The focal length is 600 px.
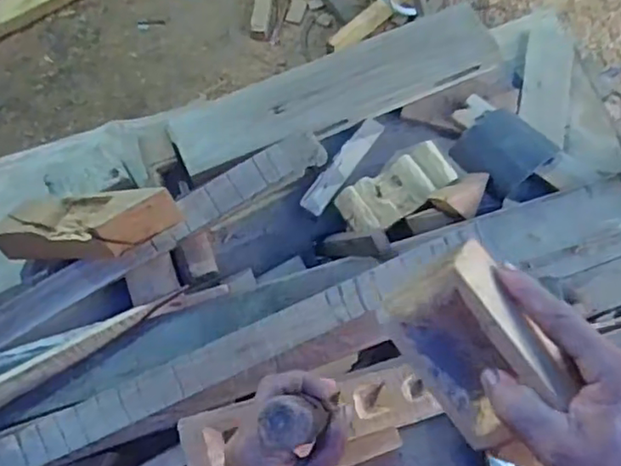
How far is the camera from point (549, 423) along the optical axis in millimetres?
308

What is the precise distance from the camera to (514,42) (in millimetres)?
941

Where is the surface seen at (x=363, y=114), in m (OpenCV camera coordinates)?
(0.072, -0.162, 0.828)

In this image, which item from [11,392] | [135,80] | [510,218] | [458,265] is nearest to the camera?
[458,265]

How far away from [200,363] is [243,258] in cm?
17.6

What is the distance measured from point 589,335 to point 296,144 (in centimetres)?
50.0

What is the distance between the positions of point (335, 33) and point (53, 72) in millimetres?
836

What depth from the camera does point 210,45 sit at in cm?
180.4

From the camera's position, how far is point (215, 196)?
2.407 ft

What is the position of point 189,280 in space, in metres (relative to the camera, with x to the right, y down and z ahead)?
(-0.149, 0.058, 0.743)

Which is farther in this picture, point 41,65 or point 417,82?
point 41,65

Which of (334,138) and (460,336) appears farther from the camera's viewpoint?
(334,138)

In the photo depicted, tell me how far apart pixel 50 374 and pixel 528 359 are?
523mm

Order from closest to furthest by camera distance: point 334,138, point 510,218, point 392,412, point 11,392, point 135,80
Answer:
1. point 392,412
2. point 11,392
3. point 510,218
4. point 334,138
5. point 135,80

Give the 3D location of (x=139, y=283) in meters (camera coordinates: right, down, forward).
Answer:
(-0.212, 0.063, 0.750)

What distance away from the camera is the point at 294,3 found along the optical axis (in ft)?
6.09

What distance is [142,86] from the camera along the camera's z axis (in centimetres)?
170.7

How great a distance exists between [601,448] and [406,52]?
0.67 m

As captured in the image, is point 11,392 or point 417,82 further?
point 417,82

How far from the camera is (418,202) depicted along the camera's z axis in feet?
2.51

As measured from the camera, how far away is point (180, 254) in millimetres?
751

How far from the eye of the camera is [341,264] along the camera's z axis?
70.2cm

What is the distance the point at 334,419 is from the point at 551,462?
0.15 m
